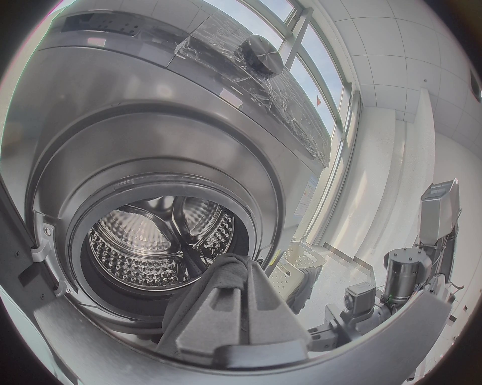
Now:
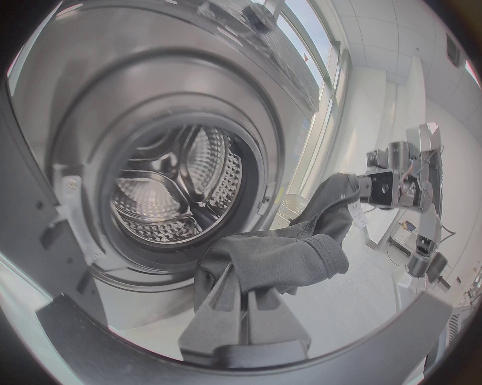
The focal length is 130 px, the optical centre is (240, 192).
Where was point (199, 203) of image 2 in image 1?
[191, 245]
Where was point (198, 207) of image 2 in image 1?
[190, 250]
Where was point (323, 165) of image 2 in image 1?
[331, 209]
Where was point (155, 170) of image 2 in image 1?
[148, 208]
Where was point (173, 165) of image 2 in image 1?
[167, 207]
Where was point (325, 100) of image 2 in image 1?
[336, 142]
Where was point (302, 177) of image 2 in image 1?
[308, 220]
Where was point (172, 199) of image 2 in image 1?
[163, 237]
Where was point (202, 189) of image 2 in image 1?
[196, 232]
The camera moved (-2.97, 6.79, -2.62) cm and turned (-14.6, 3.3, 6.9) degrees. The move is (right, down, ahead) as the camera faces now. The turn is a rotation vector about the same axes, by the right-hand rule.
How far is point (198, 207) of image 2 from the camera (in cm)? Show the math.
Match in image 1: (190, 250)
Lens distortion: too large to triangulate
Depth by eye ≈ 55.8 cm
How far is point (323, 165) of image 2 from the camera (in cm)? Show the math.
Match in image 1: (331, 209)
Lens distortion: too large to triangulate
Depth by eye ≈ 192.0 cm
